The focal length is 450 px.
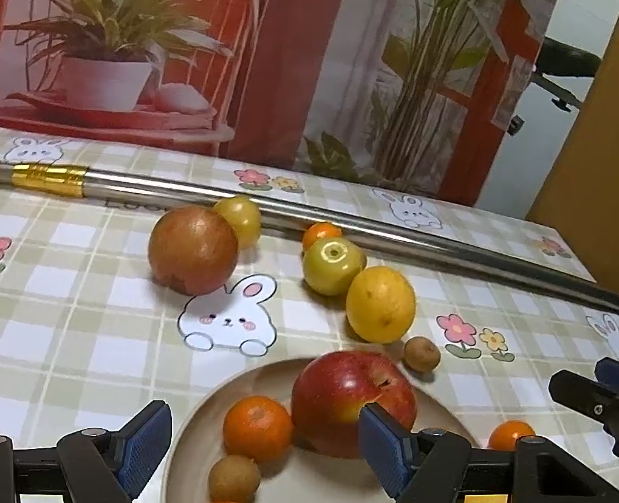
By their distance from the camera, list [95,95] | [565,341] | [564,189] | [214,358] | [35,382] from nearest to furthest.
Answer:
1. [35,382]
2. [214,358]
3. [565,341]
4. [95,95]
5. [564,189]

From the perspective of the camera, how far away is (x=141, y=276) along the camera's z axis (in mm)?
330

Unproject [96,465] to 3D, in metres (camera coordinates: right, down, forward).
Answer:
(-0.042, 0.042, 0.076)

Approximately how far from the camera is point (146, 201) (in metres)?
0.398

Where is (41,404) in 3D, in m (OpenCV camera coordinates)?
(-0.154, 0.086, 0.217)

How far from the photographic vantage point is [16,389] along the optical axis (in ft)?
0.715

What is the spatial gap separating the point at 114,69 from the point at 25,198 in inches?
12.92

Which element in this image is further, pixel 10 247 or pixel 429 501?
pixel 10 247

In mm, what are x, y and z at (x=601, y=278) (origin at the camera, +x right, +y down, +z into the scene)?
(485, 30, 638)

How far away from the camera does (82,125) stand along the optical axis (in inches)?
25.13

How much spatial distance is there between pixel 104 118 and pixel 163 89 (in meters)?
0.104

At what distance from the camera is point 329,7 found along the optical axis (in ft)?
2.037

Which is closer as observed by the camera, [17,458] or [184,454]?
[17,458]

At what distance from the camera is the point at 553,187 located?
0.699 metres

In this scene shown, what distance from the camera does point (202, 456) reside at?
214mm

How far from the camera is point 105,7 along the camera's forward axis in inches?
21.31

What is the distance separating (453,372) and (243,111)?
1.742 feet

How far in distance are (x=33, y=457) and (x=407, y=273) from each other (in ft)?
1.306

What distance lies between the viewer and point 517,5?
2.142 ft

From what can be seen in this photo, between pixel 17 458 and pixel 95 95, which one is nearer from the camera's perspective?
pixel 17 458

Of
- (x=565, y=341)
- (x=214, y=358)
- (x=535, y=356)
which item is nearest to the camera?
(x=214, y=358)

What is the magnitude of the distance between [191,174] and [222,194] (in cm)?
9.8

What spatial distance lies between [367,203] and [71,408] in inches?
16.13
